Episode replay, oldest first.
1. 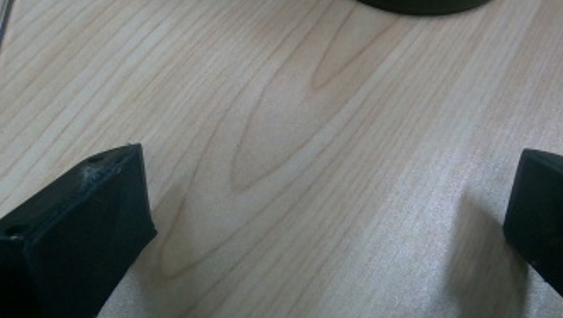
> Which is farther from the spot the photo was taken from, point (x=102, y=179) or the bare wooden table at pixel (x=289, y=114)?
The bare wooden table at pixel (x=289, y=114).
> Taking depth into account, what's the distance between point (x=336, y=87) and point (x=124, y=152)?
6.3cm.
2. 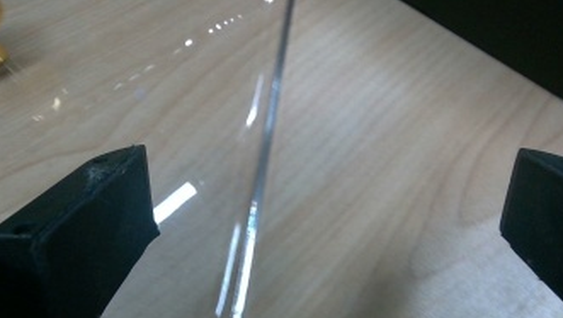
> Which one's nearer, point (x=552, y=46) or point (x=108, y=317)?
Point (x=108, y=317).
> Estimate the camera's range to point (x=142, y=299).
12.4cm.
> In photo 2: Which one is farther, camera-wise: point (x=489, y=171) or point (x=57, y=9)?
Point (x=57, y=9).
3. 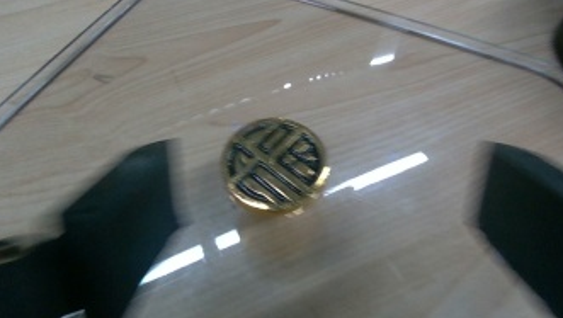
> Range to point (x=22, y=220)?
13.9cm.
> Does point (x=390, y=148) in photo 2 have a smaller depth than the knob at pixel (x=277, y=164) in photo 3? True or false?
False.
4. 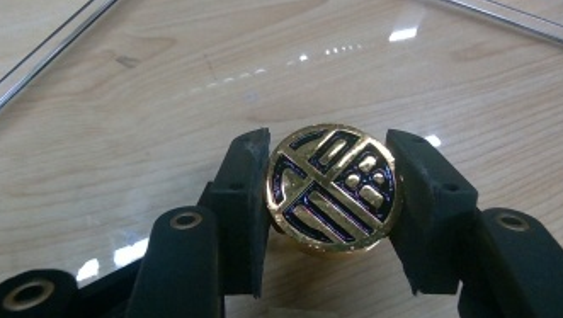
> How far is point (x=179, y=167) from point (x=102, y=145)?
3.0cm.
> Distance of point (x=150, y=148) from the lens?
13.5cm.
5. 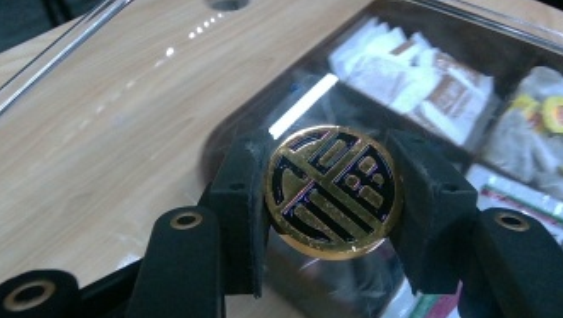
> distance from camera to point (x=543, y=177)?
22.6cm.
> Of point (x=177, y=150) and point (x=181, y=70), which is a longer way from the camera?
Point (x=181, y=70).
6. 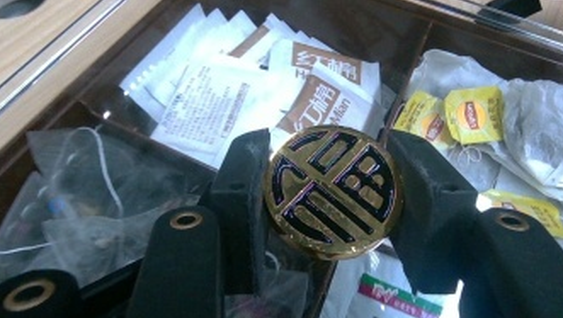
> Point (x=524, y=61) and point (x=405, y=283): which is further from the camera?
Point (x=524, y=61).
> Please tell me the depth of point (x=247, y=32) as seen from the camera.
22.5cm.
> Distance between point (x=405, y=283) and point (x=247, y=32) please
16.7cm.
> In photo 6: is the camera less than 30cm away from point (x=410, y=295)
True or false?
True.
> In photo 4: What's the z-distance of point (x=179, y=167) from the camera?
13.1cm.
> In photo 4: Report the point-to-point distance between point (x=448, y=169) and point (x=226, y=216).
4.8cm.
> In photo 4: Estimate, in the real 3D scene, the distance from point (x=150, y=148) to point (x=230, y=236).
7.3cm.
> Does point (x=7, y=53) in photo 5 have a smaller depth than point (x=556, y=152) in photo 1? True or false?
False.
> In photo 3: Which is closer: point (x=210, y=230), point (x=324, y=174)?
Point (x=324, y=174).
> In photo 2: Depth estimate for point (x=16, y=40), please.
17.9cm.
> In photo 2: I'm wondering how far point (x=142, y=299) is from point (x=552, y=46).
18.1cm.
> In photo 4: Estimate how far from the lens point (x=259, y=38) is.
16.0cm.
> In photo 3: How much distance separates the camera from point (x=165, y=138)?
15.8cm.
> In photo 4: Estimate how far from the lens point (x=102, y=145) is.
13.6cm.
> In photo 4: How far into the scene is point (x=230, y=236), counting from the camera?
7.5cm.
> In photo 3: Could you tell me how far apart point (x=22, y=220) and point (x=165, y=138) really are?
5.9cm.
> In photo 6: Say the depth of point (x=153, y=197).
15.6cm.
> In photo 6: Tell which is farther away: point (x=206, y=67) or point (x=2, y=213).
Point (x=206, y=67).
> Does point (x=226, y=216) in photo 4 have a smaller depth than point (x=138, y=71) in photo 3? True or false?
True.
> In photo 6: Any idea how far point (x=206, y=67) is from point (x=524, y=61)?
16.5cm.
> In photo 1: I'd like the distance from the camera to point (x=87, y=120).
11.0cm.
